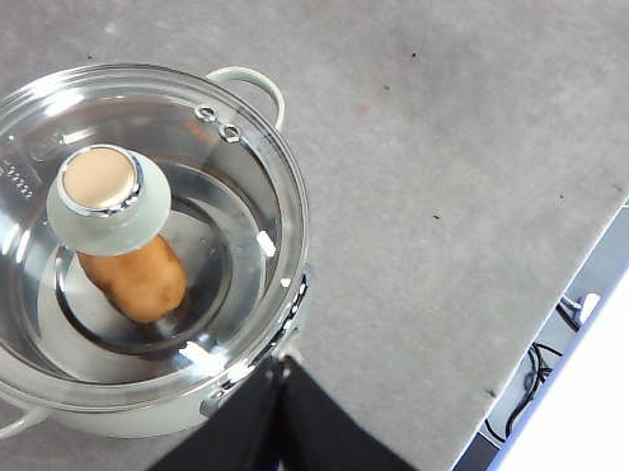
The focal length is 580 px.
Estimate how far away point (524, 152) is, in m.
0.57
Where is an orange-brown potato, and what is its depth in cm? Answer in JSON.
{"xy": [144, 282], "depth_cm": 39.8}
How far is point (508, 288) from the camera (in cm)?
51.8
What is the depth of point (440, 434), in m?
0.47
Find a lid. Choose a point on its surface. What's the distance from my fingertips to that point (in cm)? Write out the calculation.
Where the fingertips would meet: at (278, 374), depth ≈ 13.3 cm
Lid: at (10, 296), depth ≈ 40.1 cm
Forward = object depth − fingertip depth = 40.1 − 13.3 = 26.8 cm
Right of the fingertips ≈ -18.5 cm
Down from the fingertips ≈ -0.1 cm
Distance = √(forward² + right² + down²) = √(26.8² + (-18.5)² + (-0.1)²) = 32.6 cm
